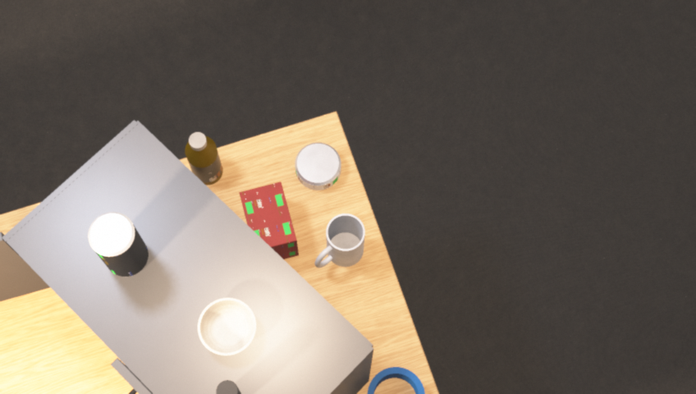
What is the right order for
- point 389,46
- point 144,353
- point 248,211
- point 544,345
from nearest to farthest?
1. point 144,353
2. point 248,211
3. point 544,345
4. point 389,46

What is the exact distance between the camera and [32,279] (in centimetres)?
183.7

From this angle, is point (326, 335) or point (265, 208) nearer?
point (326, 335)

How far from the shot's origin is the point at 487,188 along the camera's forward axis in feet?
9.461

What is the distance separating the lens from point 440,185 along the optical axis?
288.6 centimetres

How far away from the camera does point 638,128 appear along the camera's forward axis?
294.4 centimetres

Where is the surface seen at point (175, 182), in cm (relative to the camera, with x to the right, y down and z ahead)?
(-27.0, -2.2, 166.2)

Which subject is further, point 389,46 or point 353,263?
point 389,46

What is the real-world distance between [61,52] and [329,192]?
1.354 metres

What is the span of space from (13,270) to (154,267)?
303mm

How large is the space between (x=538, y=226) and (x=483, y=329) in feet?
1.054

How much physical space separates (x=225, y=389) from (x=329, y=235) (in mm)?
475

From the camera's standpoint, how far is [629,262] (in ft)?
9.247

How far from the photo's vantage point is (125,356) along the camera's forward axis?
5.158 feet

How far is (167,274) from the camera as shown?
1.613 metres

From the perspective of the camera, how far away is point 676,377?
2720 millimetres

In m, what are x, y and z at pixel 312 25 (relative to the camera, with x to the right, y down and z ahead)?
(-0.102, -0.489, 3.041)
